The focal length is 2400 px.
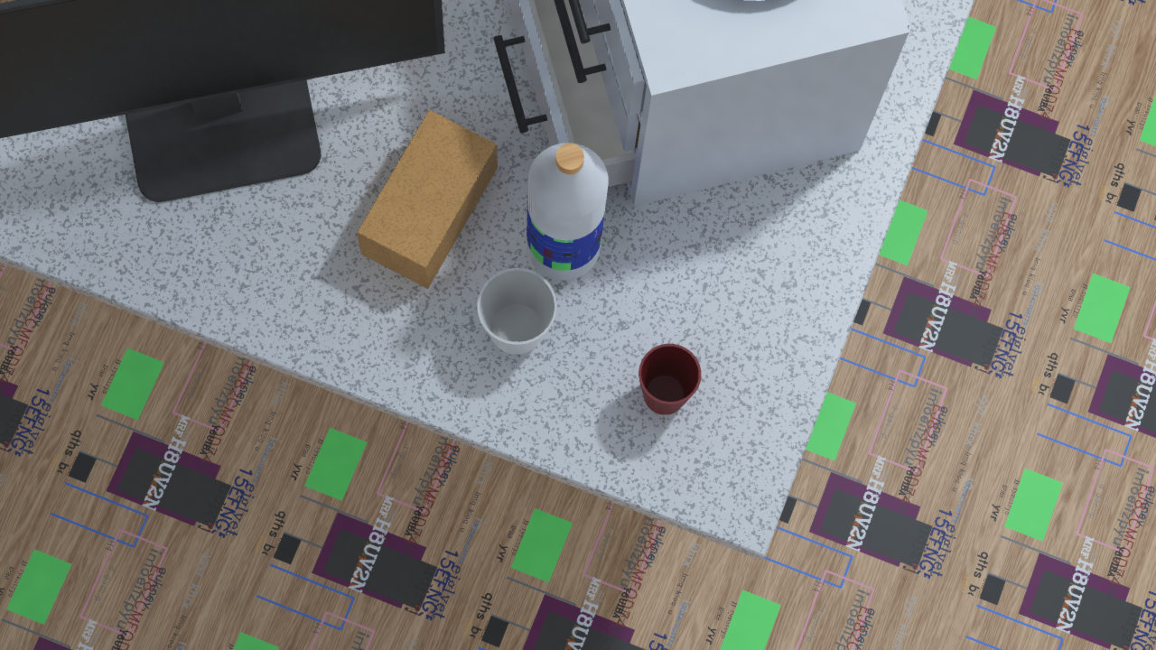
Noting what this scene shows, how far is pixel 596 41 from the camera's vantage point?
2.743 meters

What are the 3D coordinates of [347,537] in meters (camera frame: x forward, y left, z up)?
(3.612, 0.347, -0.320)

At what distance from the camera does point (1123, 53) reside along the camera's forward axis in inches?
152.02

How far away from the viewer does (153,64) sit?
266.2cm

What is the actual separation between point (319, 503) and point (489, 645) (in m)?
0.336

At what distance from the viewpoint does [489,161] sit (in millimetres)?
2805

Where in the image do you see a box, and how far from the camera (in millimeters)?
(428,199), 2774 millimeters

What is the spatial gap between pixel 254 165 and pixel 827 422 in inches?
46.27

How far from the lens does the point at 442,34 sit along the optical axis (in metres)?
2.760

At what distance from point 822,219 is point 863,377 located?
2.852ft

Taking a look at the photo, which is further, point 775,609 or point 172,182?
point 775,609

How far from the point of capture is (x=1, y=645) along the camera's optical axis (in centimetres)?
355.3

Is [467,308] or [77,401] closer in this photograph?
[467,308]

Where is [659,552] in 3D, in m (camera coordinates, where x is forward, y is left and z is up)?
(3.619, -0.123, -0.343)

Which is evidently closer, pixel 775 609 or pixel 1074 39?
pixel 775 609

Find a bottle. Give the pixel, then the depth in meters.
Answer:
(565, 210), 2.609 meters

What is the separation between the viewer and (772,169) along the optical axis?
9.431 feet

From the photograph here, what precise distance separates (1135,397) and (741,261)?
1097 millimetres

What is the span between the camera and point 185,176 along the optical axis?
2852 mm
